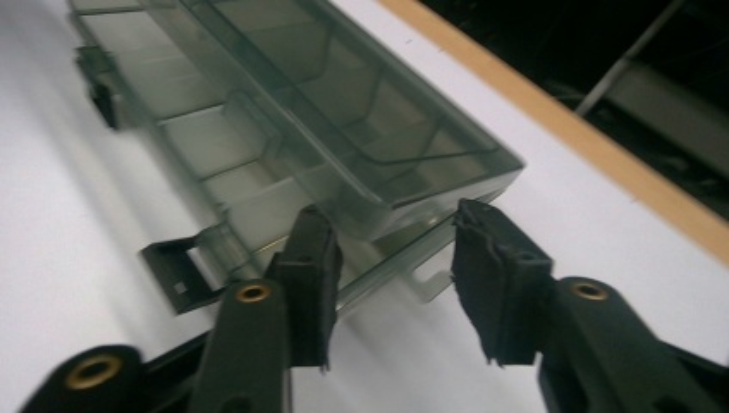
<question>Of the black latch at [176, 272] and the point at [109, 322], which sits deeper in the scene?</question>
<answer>the point at [109, 322]</answer>
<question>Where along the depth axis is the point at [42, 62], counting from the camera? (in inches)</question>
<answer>8.1 in</answer>
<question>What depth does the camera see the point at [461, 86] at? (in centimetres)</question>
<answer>31.0 cm</answer>
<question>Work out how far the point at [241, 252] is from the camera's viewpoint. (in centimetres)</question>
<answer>11.2 cm</answer>
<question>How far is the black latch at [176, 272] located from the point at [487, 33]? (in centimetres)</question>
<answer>204.8 cm</answer>
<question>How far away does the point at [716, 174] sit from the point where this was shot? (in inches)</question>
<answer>62.8 in</answer>
